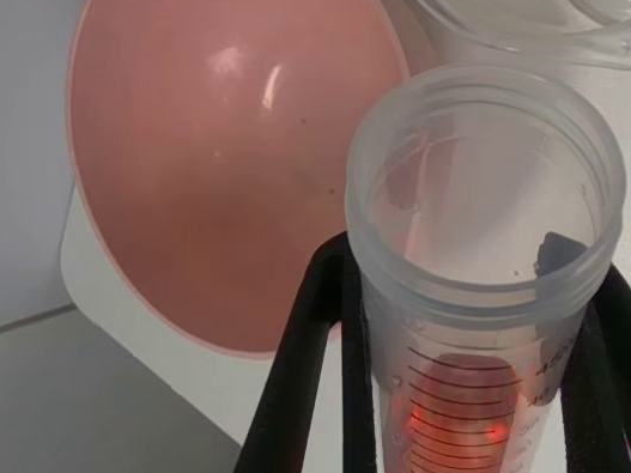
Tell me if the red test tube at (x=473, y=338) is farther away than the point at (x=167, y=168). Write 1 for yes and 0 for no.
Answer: 0
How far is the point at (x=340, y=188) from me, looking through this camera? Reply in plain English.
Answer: Relative to the camera, the point at (x=340, y=188) sits at a depth of 32.0 cm.
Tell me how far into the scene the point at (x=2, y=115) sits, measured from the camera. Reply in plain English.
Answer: The depth of the point at (x=2, y=115) is 36.7 cm.
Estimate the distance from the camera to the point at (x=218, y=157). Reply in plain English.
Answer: The image puts the point at (x=218, y=157) at a depth of 33.3 cm.
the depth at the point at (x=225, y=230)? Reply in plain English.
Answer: The camera sees the point at (x=225, y=230) at a depth of 32.6 cm.
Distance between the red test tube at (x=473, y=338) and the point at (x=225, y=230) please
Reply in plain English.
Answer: The real-world distance between the red test tube at (x=473, y=338) and the point at (x=225, y=230) is approximately 23.6 cm.
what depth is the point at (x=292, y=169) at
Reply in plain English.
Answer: The distance between the lens and the point at (x=292, y=169) is 33.0 cm.
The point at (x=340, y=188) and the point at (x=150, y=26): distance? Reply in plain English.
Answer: As the crow flies, the point at (x=340, y=188) to the point at (x=150, y=26) is 9.5 cm.
